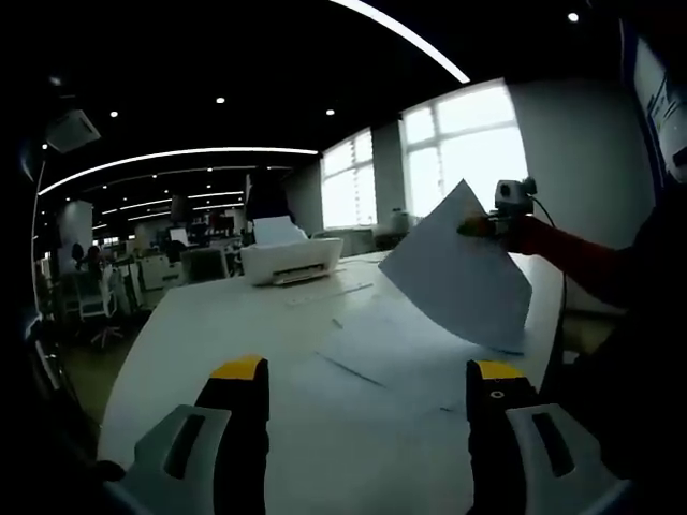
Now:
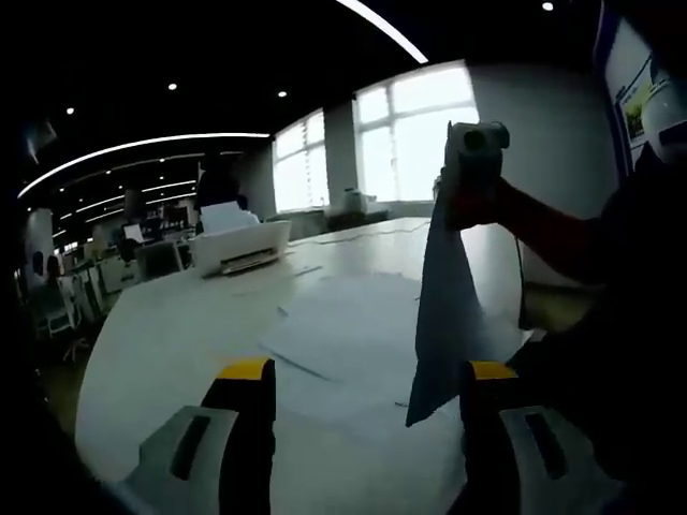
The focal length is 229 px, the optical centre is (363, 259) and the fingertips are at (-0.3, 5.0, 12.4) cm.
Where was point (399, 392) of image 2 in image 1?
[445, 398]
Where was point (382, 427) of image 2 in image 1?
[425, 429]
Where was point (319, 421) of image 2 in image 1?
[371, 421]
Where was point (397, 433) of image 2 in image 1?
[437, 435]
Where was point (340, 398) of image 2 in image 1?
[392, 402]
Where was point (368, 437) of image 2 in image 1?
[413, 436]
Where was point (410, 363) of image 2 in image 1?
[456, 373]
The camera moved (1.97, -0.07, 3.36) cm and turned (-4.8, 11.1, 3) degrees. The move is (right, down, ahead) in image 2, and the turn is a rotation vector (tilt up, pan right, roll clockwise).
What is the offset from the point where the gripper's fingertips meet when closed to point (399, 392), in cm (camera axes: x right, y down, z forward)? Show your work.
In image 1: (445, 398)
Lens distortion: too large to triangulate
Estimated depth ≈ 20.6 cm
Right of the camera ≈ 3.8 cm
Down from the camera ≈ 13.8 cm
From the fingertips = (right, down, depth) - fingertips = (3.8, 13.8, 20.6) - (-0.3, 5.0, 12.4) = (4.1, 8.8, 8.2) cm
Between the fingers? no
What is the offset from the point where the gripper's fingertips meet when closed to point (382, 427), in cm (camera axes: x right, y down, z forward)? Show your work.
In image 1: (425, 429)
Lens distortion: too large to triangulate
Estimated depth ≈ 16.4 cm
Right of the camera ≈ 1.8 cm
Down from the camera ≈ 15.2 cm
From the fingertips = (right, down, depth) - fingertips = (1.8, 15.2, 16.4) - (-0.3, 5.0, 12.4) = (2.1, 10.2, 4.0) cm
Between the fingers? no
